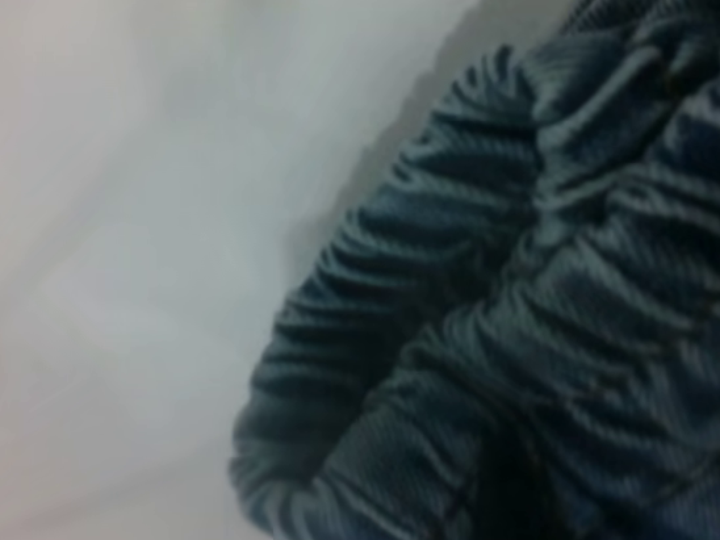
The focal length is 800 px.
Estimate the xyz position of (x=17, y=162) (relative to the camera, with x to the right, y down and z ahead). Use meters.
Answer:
(-0.065, -0.020, 0.152)

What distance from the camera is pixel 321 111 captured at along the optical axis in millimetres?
137

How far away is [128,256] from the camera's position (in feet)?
0.524

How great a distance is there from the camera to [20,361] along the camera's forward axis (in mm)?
178

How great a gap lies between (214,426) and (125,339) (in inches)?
1.10

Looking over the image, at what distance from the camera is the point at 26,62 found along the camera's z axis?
0.140 metres

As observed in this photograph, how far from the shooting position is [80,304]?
16.8 centimetres

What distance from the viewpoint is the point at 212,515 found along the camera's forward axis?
0.194m

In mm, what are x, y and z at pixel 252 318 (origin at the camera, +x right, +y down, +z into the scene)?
(-22, 10, 162)

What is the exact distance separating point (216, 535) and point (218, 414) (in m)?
0.039

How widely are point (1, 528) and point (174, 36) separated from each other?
0.469 feet

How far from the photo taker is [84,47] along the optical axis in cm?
13.7

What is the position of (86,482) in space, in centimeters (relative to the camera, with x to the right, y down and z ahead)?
(-6.7, 5.2, 19.5)

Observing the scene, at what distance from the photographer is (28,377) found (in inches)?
7.09

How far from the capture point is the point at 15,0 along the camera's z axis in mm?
134

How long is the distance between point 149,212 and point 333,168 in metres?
0.038

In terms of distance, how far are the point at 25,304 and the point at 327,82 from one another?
84mm

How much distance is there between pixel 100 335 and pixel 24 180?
3.7cm
